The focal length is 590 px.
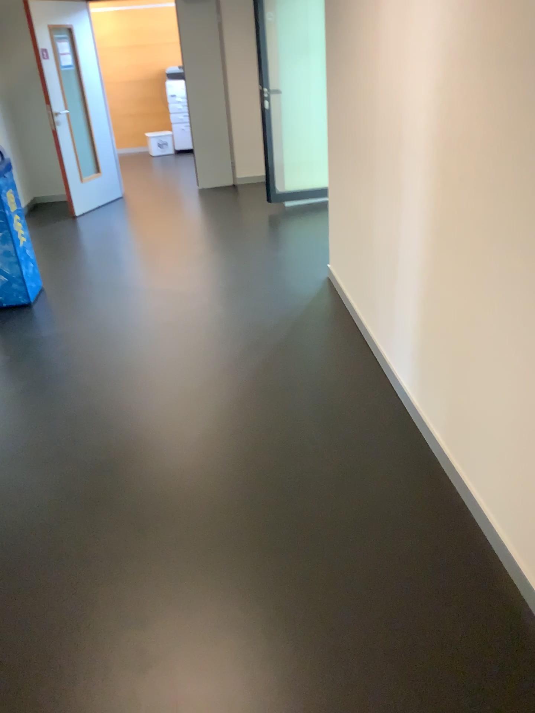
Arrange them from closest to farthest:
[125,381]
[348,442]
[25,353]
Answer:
[348,442] → [125,381] → [25,353]

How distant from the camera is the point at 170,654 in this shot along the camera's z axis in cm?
167

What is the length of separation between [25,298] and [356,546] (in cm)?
298

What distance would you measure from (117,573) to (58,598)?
0.62 feet

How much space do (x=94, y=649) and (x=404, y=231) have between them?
1.87 meters

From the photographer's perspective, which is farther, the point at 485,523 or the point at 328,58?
the point at 328,58

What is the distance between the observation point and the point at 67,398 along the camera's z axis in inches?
116

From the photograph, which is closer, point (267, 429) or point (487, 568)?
point (487, 568)

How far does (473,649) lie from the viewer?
1.62 metres

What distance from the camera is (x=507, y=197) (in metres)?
1.58

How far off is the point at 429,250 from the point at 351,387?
88 centimetres

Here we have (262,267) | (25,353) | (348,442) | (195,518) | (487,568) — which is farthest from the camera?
(262,267)

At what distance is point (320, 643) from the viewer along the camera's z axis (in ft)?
5.47

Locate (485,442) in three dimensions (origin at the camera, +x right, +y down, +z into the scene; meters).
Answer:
(0.69, 0.28, 1.89)

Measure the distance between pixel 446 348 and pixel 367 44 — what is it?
148 centimetres

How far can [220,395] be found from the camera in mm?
2863

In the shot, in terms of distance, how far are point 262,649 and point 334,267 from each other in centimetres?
263

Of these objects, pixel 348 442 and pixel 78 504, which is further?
pixel 348 442

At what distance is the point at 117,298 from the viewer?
4.08 meters

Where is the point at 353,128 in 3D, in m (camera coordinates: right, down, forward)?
(0.44, -1.17, 3.05)

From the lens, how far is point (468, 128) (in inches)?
69.4

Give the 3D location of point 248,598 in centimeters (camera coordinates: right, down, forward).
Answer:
(-6, 75, 182)

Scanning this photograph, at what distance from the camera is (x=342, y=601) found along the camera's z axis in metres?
1.78
